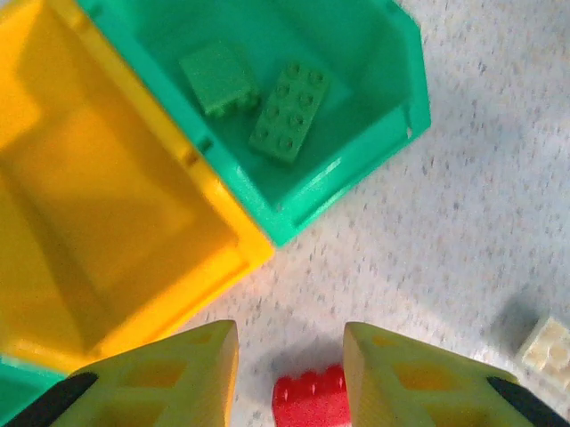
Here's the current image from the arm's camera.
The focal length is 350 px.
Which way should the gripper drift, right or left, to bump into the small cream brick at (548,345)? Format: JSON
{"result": "right"}
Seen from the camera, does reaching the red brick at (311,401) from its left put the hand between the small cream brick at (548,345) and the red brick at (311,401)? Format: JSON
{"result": "no"}
